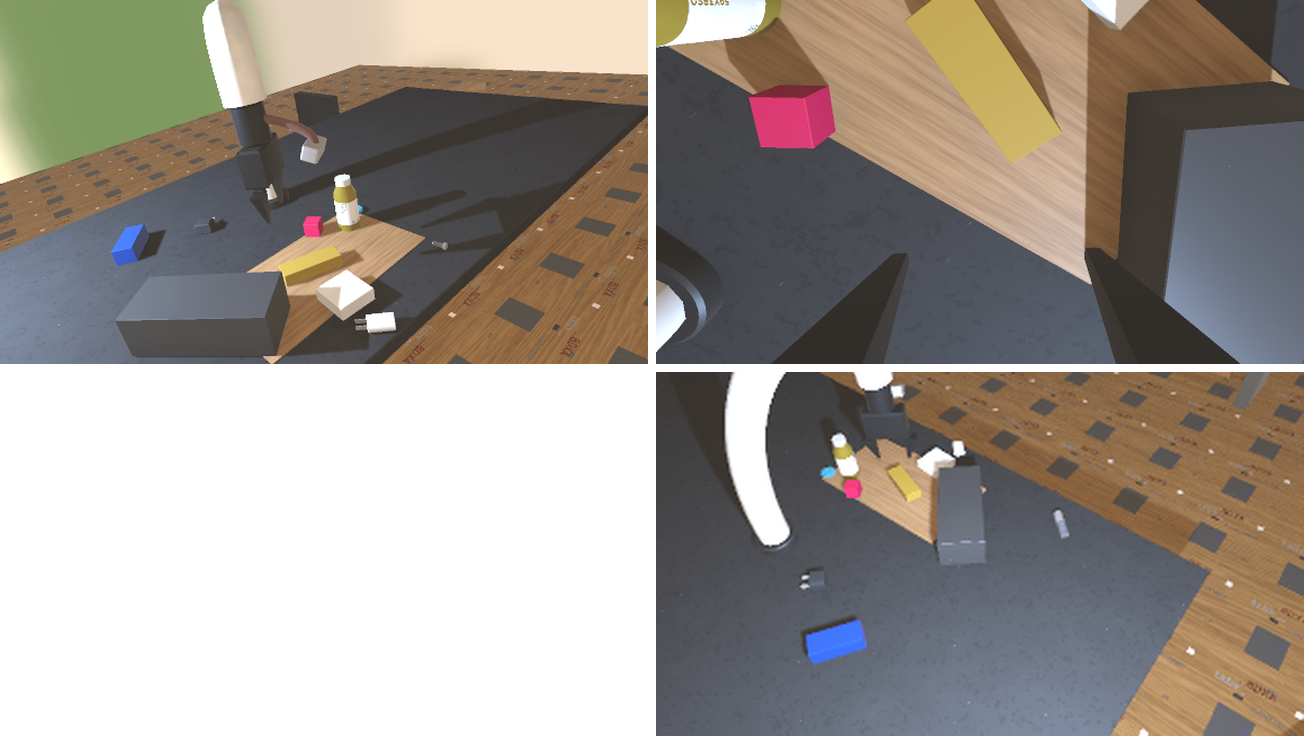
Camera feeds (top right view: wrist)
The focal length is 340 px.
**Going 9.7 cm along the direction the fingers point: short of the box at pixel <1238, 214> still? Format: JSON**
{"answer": false}

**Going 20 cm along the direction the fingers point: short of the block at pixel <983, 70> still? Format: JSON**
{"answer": false}

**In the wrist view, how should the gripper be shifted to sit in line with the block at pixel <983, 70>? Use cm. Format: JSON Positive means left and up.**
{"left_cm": 0.6, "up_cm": 4.2}

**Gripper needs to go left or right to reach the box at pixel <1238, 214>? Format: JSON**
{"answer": "right"}

